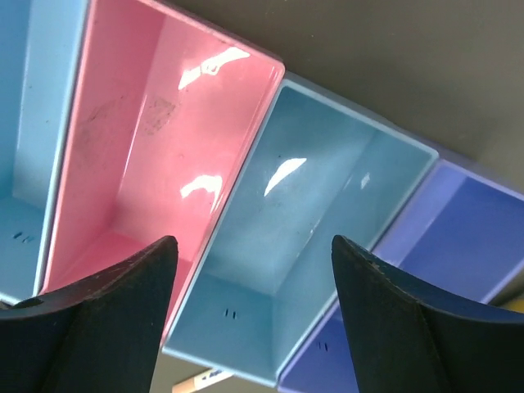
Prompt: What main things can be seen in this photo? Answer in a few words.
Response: Colored bins, dark gripper fingers, a tabletop

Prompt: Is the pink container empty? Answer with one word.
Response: Yes

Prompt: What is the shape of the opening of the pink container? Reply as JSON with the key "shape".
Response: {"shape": "rectangular"}

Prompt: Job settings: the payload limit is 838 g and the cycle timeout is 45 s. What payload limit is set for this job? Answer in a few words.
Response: 838 g

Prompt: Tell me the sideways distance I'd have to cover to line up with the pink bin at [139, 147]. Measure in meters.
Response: left by 0.079

